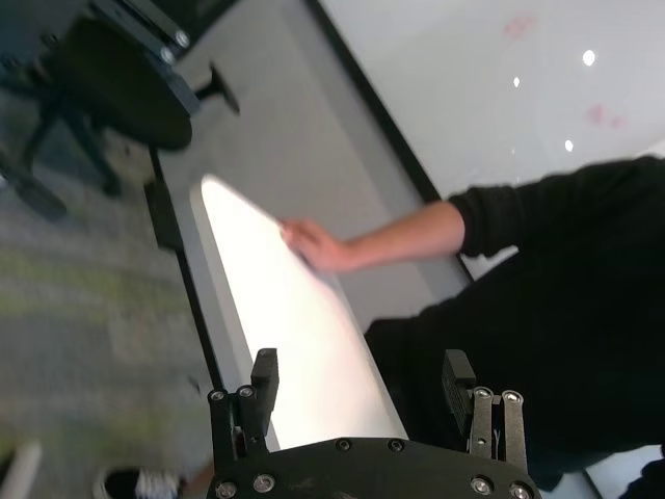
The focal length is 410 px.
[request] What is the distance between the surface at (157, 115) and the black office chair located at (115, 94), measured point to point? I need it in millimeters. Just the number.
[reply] 157
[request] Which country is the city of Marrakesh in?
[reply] Marrakesh is in Morocco.
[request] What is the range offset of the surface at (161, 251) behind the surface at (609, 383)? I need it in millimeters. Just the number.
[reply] 1107
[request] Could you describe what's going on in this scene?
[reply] A person in black clothing is holding the edge of a bright white panel with rounded corners. The view is tilted, with a dark office chair and a patterned grey and greenish floor on the left. The black jaws of a gripper show at the bottom.
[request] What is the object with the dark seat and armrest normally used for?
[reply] Sitting on
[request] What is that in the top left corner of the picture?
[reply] It is a dark office chair with an armrest.
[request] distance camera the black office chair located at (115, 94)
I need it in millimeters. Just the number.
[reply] 1131
